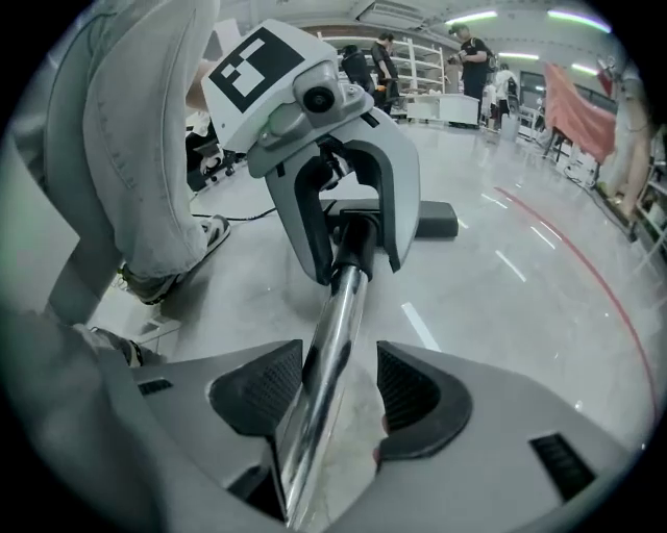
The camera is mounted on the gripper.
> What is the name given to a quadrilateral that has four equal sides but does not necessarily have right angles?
Such a quadrilateral is called a rhombus.
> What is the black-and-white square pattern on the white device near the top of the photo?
A fiducial marker
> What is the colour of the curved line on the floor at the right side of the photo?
Red
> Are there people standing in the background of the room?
Yes, several people are standing in the background.
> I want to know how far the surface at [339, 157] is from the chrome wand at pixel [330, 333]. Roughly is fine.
15 cm
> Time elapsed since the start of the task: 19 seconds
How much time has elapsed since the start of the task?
19 seconds
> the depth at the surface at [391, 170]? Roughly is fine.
11 cm
